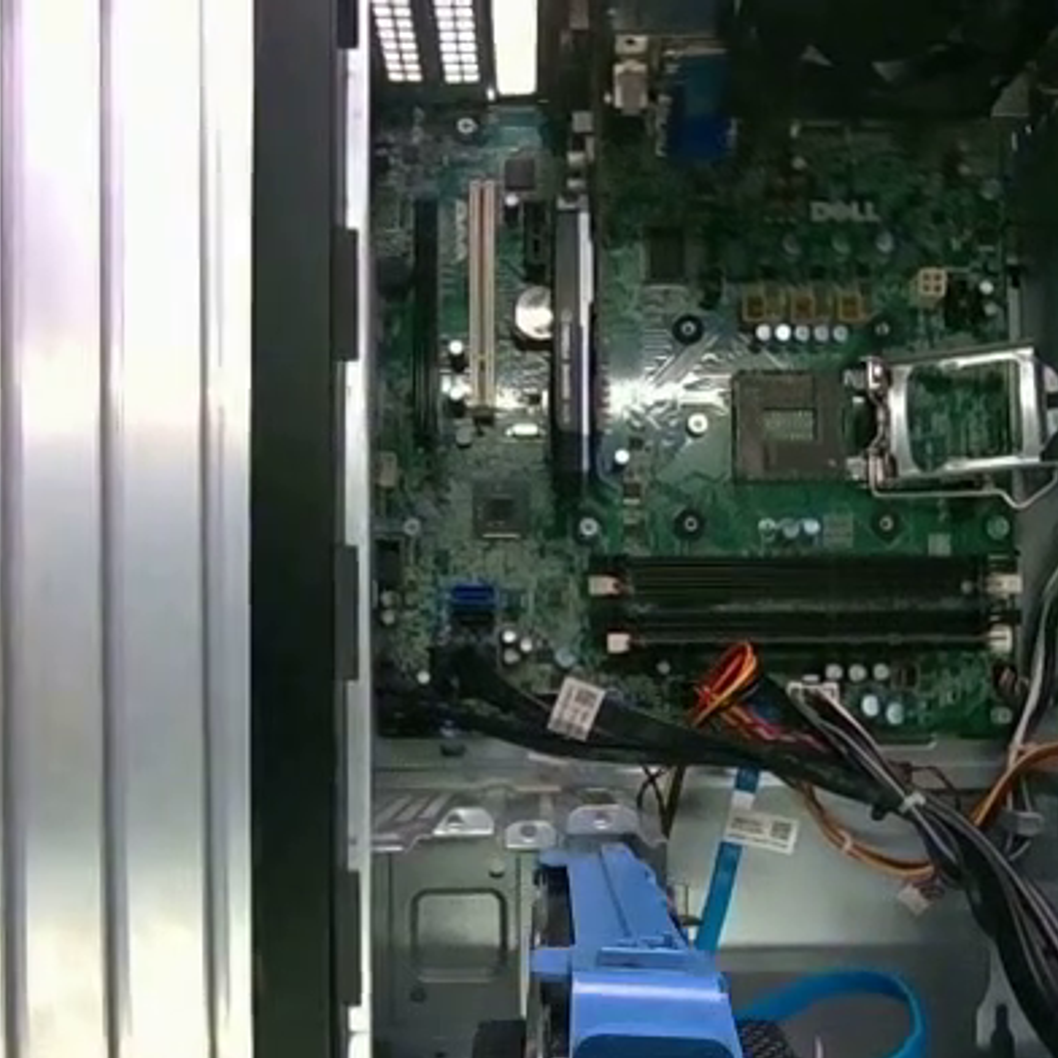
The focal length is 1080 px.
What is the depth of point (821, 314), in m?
0.41
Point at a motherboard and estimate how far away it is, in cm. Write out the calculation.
Location: (646, 317)
Edges: (696, 60), (696, 678)
Apparent size = 678 - 60 = 618 px
Physical size ≈ 22.4 cm
Depth = focal length * physical size / apparent size = 1080 * 22.4 / 618 = 39.1 cm
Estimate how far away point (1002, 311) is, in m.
0.41
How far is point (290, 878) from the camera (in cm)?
24.8
